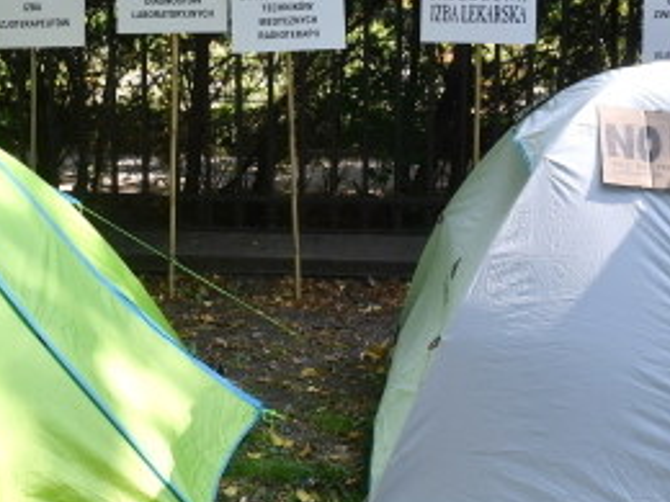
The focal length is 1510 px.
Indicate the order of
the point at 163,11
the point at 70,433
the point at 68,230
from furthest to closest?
the point at 163,11 > the point at 68,230 > the point at 70,433

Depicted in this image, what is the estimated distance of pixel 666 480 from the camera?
4.42 meters

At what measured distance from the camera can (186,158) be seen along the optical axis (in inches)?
352

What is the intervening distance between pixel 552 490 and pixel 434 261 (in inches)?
66.7

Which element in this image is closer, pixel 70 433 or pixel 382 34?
pixel 70 433

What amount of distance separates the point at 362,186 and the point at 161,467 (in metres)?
4.18

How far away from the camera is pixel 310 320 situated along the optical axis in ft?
24.9

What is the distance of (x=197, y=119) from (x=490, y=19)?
81.4 inches

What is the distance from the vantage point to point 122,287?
18.3 ft

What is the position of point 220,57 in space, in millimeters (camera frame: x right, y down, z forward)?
(-675, -1137, 8868)

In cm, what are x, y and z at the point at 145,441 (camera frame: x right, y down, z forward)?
(-60, 60, 478)

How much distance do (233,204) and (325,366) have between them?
7.28 feet

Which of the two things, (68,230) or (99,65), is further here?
(99,65)

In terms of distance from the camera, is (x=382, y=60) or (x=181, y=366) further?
(x=382, y=60)

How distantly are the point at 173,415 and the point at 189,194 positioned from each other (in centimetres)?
370

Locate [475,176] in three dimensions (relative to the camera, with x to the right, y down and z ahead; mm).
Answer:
(551, -294, 5976)

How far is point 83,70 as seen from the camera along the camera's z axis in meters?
8.76

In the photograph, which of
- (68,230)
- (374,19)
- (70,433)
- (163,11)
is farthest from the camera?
(374,19)

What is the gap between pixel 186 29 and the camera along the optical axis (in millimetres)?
7498

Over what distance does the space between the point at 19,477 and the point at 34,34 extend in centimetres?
391

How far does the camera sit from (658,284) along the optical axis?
4571mm

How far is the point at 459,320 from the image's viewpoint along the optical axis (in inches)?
181

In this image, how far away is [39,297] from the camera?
15.7 ft
